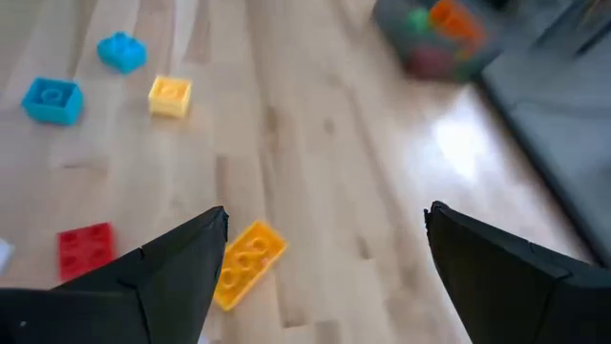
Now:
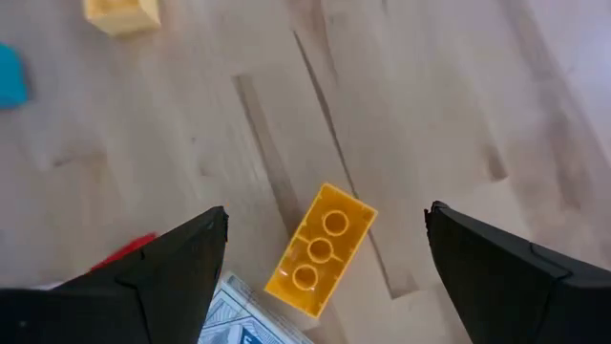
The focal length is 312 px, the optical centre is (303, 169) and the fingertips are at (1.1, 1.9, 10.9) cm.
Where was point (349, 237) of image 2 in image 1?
[265, 257]
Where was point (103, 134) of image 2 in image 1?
[113, 160]
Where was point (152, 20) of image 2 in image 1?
[181, 111]
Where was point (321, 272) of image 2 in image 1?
[239, 276]
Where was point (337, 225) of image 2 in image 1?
[259, 248]
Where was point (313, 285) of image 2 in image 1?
[231, 284]
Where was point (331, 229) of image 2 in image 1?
[254, 250]
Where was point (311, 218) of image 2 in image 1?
[243, 239]
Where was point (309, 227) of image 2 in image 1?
[240, 245]
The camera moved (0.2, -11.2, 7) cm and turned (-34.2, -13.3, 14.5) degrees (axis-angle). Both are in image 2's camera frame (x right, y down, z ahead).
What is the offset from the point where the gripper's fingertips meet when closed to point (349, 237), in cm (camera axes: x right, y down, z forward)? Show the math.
Same point in image 1: (265, 257)
Lens distortion: small
With the camera's turn undone = (265, 257) rotated by (34.2, 13.3, -14.5) degrees = (338, 63)
Parallax in y = 63 - 237 = -174 px
Pixels from centre = 63 - 169 = -106 px
Depth = (focal length × move down - pixels from centre × move ahead) / parallax = (312 × (-11.2) - (-106) × 7) / (-174) = (-3494.4 - (-742)) / (-174) = -2752.4 / (-174) = 15.8 cm
Right of the camera = (x - centre x) × depth / focal length = (349 - 303) × 15.8 / 312 = 2.3 cm
Down from the camera = (y - centre y) × depth / focal length = (237 - 169) × 15.8 / 312 = 3.4 cm
From the fingertips = (right, down, depth) - fingertips = (2.3, 3.4, 15.8) - (1.1, 1.9, 10.9) = (1.2, 1.5, 4.9) cm
Between the fingers? no
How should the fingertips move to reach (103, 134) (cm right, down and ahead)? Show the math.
Same point in image 1: (113, 160)
Lens distortion: small
With the camera's turn undone = (113, 160) rotated by (34.2, 13.3, -14.5) degrees = (160, 7)
Parallax in y = 7 - 134 = -127 px
Pixels from centre = 7 - 169 = -162 px
Depth = (focal length × move down - pixels from centre × move ahead) / parallax = (312 × (-11.2) - (-162) × 7) / (-127) = (-3494.4 - (-1134)) / (-127) = -2360.4 / (-127) = 18.6 cm
Right of the camera ≈ -12.1 cm
Down from the camera ≈ -2.1 cm
From the fingertips = (right, down, depth) - fingertips = (-12.1, -2.1, 18.6) - (1.1, 1.9, 10.9) = (-13.2, -4.0, 7.7) cm
Between the fingers? no
